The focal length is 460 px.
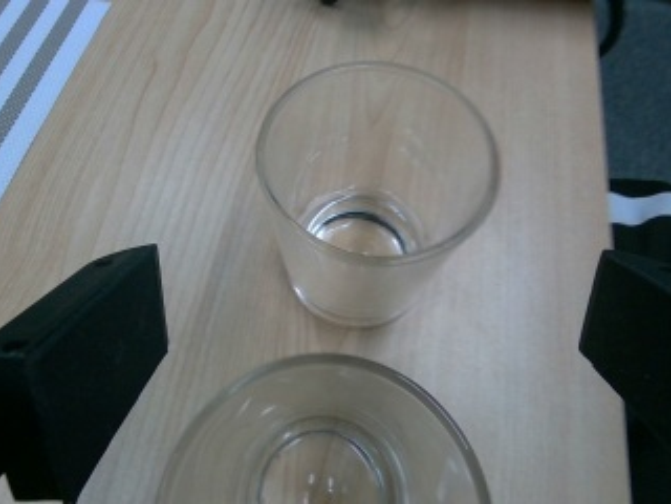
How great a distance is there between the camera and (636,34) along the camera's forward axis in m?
1.119

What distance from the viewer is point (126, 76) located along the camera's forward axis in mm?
254

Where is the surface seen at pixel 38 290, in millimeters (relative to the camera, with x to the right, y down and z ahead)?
(-133, 17, 202)

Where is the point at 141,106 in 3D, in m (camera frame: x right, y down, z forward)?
(-0.106, -0.080, 0.247)

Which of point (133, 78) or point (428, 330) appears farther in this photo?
point (133, 78)

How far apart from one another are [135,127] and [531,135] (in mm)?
214

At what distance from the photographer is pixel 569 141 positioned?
248 millimetres

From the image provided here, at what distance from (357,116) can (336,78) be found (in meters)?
0.021

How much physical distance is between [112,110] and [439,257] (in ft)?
0.672

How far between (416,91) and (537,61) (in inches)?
6.22

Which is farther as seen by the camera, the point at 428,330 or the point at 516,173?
the point at 516,173

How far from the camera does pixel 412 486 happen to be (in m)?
0.113

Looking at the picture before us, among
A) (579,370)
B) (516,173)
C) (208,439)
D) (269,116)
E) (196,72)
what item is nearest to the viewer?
(208,439)

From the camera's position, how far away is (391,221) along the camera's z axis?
0.729 ft

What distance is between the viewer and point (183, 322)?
199 mm

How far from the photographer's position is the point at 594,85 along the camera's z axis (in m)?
0.265

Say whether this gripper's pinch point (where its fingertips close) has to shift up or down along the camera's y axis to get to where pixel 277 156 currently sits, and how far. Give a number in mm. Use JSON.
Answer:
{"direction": "up", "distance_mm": 40}

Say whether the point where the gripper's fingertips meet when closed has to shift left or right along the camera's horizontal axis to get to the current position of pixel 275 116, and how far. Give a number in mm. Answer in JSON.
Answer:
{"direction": "left", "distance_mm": 28}

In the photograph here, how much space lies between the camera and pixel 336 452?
0.178 meters

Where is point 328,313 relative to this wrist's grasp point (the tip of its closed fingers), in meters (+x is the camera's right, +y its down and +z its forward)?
(-0.012, 0.018, 0.077)

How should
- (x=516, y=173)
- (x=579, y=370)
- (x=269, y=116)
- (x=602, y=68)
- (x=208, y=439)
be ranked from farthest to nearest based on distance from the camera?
(x=602, y=68), (x=516, y=173), (x=579, y=370), (x=269, y=116), (x=208, y=439)

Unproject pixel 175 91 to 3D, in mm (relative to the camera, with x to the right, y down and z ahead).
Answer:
(-89, -89, 252)

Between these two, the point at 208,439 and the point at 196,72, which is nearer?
the point at 208,439

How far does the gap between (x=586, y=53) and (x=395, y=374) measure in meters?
0.261

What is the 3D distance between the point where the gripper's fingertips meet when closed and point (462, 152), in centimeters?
6.9

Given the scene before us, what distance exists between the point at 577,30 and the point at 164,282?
28.5 cm

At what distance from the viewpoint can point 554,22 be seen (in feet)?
0.935
